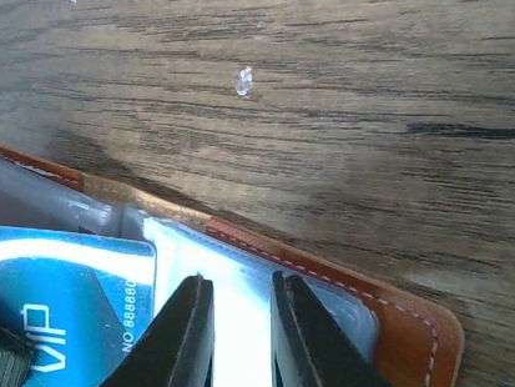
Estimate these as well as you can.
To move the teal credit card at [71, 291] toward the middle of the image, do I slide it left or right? Right.
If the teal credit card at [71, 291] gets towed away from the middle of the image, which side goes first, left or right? Left.
